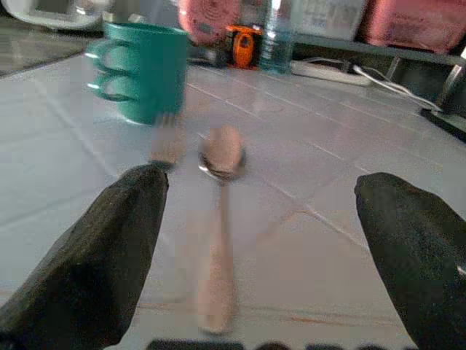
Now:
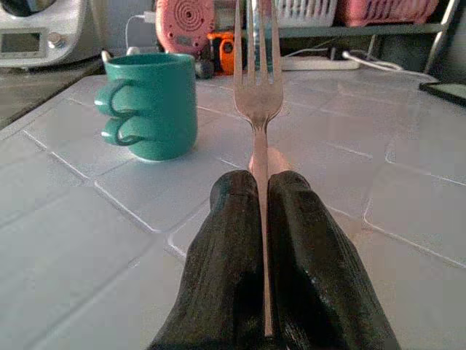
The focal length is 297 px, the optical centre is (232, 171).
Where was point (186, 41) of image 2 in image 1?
[207, 30]
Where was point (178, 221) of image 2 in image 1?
hidden
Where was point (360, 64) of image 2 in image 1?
[370, 81]
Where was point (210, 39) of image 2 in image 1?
[230, 31]
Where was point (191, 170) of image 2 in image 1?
[168, 136]
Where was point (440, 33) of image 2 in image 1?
[457, 66]
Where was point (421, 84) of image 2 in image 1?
[423, 110]
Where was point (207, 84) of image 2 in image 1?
[216, 72]
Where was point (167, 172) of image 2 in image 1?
[146, 134]
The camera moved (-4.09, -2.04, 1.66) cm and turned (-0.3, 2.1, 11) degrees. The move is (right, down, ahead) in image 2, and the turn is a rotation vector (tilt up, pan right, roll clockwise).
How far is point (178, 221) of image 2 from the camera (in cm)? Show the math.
Match in image 1: hidden, so can't triangulate
Depth ≈ 20.5 cm
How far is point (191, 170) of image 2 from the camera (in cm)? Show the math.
Match in image 1: (168, 136)
Lens distortion: small
With the camera's turn undone = (168, 136) rotated by (0.3, -2.1, -11) degrees = (151, 148)
Shift in x = 151 - 191 = -40 px
Pixels from centre = 151 - 232 = -81 px
Depth = (focal length × move right - pixels from centre × move ahead) / shift = (297 × (-4.09) - (-81) × 1.66) / (-40) = (-1214.73 - (-134.46)) / (-40) = -1080.27 / (-40) = 27.0 cm
